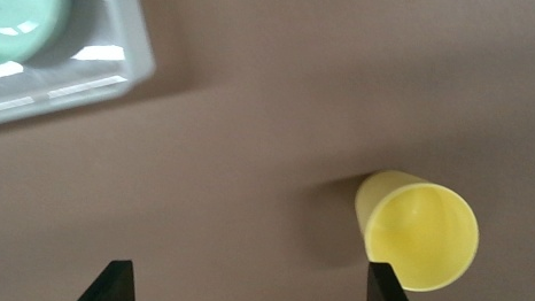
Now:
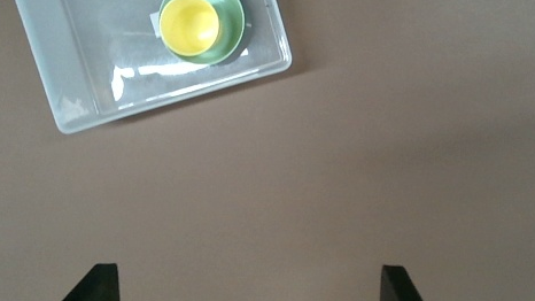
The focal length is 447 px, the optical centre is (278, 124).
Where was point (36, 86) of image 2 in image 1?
out of view
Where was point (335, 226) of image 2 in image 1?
out of view
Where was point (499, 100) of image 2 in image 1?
[516, 156]
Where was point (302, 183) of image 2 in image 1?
[178, 282]
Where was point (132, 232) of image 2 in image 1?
out of view
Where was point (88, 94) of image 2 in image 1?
out of view
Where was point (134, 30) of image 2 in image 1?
out of view
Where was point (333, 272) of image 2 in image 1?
out of view
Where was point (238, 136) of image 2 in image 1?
[64, 197]
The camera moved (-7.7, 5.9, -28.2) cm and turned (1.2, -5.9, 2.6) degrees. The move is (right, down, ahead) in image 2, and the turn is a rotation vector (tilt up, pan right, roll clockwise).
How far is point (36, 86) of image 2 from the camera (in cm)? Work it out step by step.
In image 1: out of view, so can't triangulate
Estimated depth ≈ 67.7 cm
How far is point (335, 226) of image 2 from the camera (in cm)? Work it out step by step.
In image 1: out of view, so can't triangulate
Estimated depth ≈ 67.1 cm
